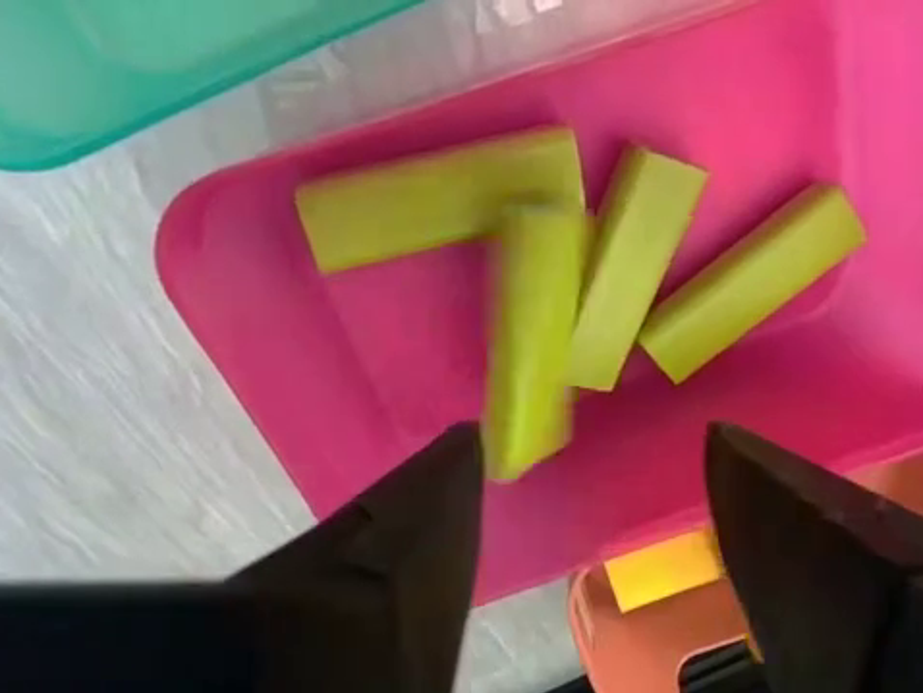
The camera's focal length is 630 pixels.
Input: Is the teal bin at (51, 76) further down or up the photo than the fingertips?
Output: up
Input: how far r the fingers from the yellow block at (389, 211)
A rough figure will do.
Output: 93 mm
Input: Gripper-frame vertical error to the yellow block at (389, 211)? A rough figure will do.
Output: up by 31 mm
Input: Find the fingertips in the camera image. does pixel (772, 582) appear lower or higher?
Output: lower
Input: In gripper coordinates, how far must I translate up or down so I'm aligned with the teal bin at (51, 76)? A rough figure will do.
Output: up by 65 mm
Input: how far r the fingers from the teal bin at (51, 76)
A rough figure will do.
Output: 164 mm
